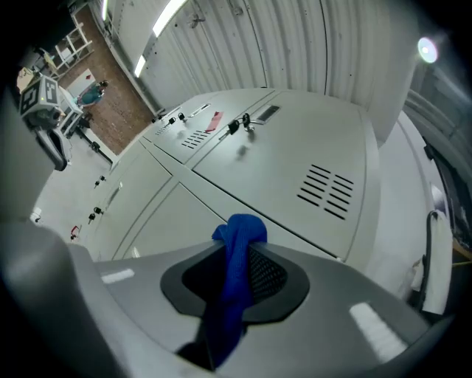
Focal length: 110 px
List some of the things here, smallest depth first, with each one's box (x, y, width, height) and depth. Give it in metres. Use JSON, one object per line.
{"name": "grey metal locker", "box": [193, 92, 173, 166], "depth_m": 0.135}
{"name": "red tape strip", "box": [206, 111, 17, 21], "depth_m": 0.280}

